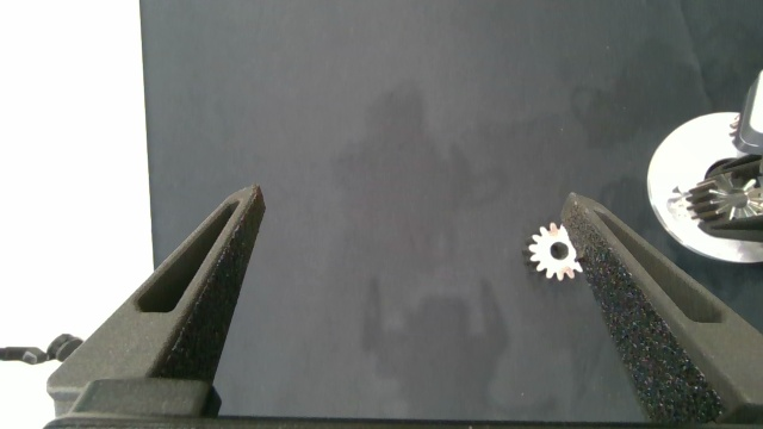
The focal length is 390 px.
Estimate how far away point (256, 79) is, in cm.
44.5
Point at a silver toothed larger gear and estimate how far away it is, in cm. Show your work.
Pixel: (552, 250)
Edge pixels: (541, 228), (563, 278)
Apparent size = √((563 − 541)² + (278 − 228)²) = 55 px
Real size ≈ 4.8 cm
Depth = focal length × real size / apparent size = 390 × 4.8 / 55 = 34.0 cm
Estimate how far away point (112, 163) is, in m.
0.45
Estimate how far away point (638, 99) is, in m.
0.38
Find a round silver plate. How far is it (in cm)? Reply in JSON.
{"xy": [698, 144], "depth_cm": 36.2}
